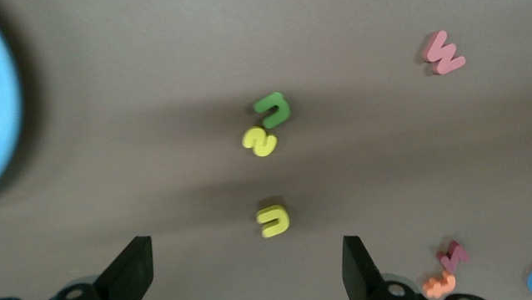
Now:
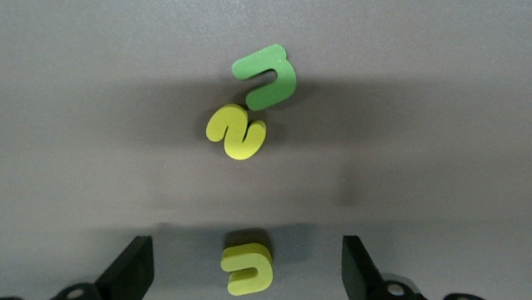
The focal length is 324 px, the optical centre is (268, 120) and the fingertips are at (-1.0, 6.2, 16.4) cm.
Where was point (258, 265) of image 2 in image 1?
[279, 216]
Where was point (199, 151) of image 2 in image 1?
[239, 154]
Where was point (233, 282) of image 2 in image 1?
[265, 228]
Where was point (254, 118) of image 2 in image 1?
[269, 132]
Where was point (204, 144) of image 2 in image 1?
[241, 149]
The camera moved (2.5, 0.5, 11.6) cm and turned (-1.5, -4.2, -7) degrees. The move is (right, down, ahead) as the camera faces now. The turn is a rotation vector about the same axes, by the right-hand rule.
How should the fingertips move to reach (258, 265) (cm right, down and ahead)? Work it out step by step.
Same point in image 1: (279, 216)
Lens distortion: small
Without the rotation = (279, 216) rotated by (1.5, 4.2, 7) degrees = (291, 209)
Parallax in y = 209 - 265 = -56 px
Pixels from centre = 209 - 120 = 89 px
Depth = (focal length · move down - pixels from centre · move ahead) / parallax = (324 · 0.5 - 89 · 11.6) / (-56) = (162 - 1032.4) / (-56) = -870.4 / (-56) = 15.5 cm
Right of the camera = (x - centre x) · depth / focal length = (258 - 268) · 15.5 / 324 = -0.5 cm
Down from the camera = (y - centre y) · depth / focal length = (265 - 120) · 15.5 / 324 = 6.9 cm
From the fingertips = (right, down, depth) - fingertips = (-0.5, 6.9, 15.5) - (-1.0, 6.2, 16.4) = (0.5, 0.7, -0.9) cm
If I closed now, would that point be between the fingertips? yes
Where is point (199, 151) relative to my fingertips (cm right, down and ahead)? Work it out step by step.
Same point in image 1: (239, 154)
Lens distortion: small
Without the rotation = (239, 154) rotated by (1.5, 4.2, 7) degrees = (259, 143)
Parallax in x = 259 - 199 = 60 px
Pixels from centre = 259 - 268 = -9 px
Depth = (focal length · move right - pixels from centre · move ahead) / parallax = (324 · 2.5 - (-9) · 11.6) / 60 = (810 - (-104.4)) / 60 = 914.4 / 60 = 15.2 cm
Right of the camera = (x - centre x) · depth / focal length = (199 - 268) · 15.2 / 324 = -3.2 cm
Down from the camera = (y - centre y) · depth / focal length = (151 - 120) · 15.2 / 324 = 1.5 cm
From the fingertips = (right, down, depth) - fingertips = (-3.2, 1.5, 15.2) - (-1.0, 6.2, 16.4) = (-2.2, -4.7, -1.2) cm
If I closed now, would that point be between the fingertips? no
